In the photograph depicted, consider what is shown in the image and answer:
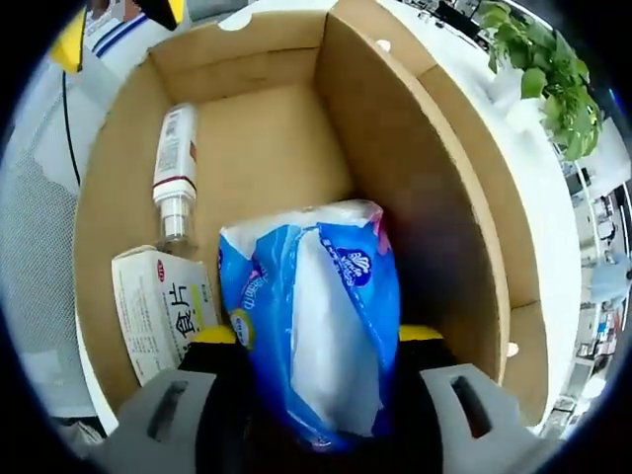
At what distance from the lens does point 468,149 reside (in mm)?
161

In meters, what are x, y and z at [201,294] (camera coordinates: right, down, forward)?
(-0.067, 0.036, 0.105)

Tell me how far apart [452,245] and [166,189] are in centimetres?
15.8

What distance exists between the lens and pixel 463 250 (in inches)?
2.62

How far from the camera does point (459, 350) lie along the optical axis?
2.70 inches

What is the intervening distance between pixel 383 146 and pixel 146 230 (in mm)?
149

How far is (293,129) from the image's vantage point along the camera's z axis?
0.158 m

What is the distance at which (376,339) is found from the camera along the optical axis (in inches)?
2.77

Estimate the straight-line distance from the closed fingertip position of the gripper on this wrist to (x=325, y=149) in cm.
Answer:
12.5

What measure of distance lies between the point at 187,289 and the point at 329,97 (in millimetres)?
177

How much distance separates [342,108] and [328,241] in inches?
4.42

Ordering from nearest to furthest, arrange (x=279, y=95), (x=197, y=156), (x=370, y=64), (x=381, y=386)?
(x=381, y=386) → (x=370, y=64) → (x=197, y=156) → (x=279, y=95)

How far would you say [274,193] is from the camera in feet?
0.470

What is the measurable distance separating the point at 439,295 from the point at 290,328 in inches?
2.70

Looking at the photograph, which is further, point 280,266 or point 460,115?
point 460,115

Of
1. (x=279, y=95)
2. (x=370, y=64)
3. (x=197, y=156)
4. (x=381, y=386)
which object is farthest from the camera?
(x=279, y=95)

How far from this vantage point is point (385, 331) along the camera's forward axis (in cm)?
7.3

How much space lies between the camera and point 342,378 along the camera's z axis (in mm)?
67

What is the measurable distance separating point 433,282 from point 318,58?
0.201 metres

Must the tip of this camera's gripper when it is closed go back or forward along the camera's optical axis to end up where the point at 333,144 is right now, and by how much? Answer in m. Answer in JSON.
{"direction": "forward", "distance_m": 0.030}

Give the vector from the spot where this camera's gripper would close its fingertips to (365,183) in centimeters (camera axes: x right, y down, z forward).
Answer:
(2.1, -8.9, 0.6)

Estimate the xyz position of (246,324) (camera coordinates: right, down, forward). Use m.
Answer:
(-0.029, 0.037, 0.075)

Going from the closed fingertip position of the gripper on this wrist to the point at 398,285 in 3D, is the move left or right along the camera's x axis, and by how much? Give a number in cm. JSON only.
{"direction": "right", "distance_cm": 2.7}

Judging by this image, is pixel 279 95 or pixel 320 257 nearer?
pixel 320 257

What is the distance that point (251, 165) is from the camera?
147 mm

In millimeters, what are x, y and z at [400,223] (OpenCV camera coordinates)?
(45, -5, 107)
